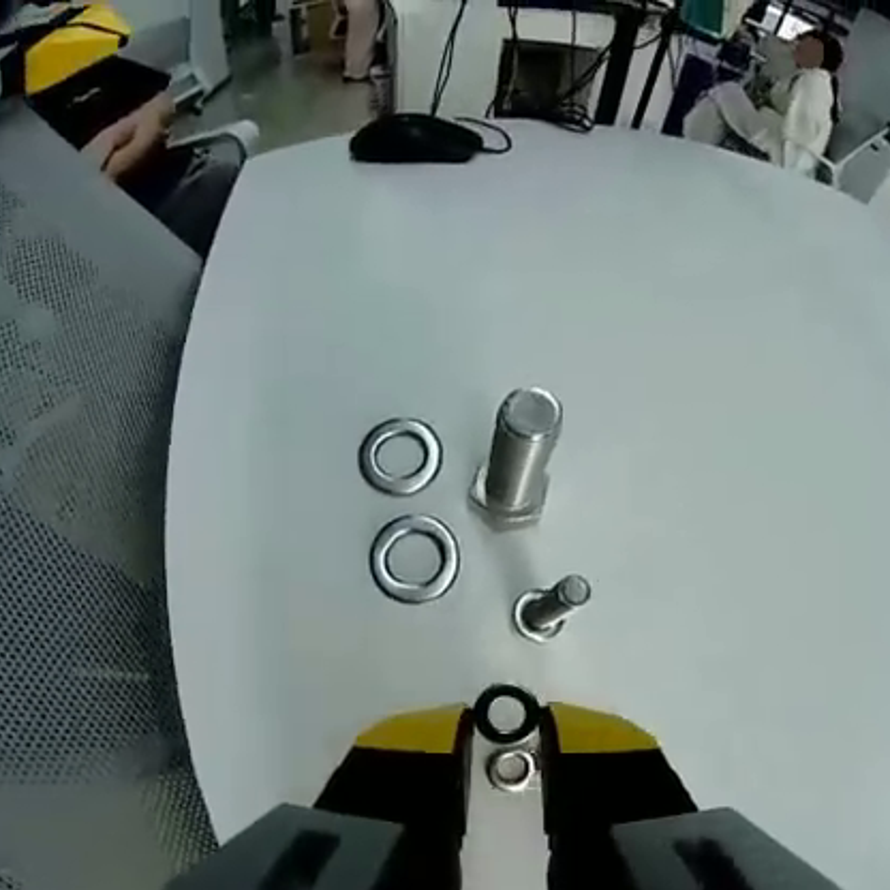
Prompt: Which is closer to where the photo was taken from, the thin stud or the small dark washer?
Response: the thin stud

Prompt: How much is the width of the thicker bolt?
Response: 2 cm

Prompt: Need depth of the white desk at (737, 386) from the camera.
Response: 23 cm

